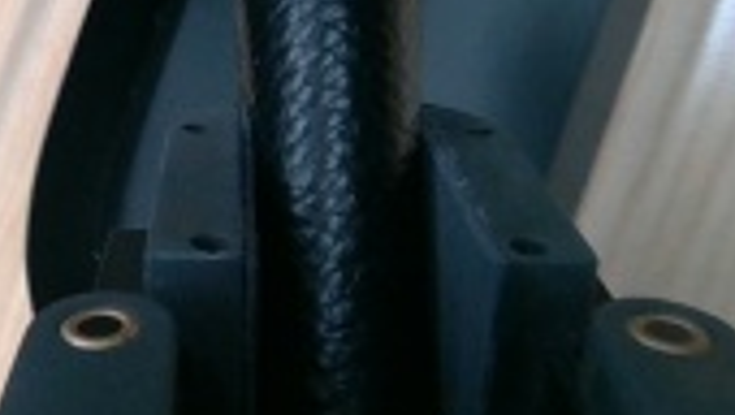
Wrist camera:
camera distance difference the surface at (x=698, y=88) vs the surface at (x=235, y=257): 6 inches
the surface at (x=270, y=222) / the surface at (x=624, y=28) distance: 6 inches
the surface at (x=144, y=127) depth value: 12 inches
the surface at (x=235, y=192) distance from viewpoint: 3 inches
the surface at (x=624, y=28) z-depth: 9 inches
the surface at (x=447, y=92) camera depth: 10 inches
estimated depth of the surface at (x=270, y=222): 4 inches
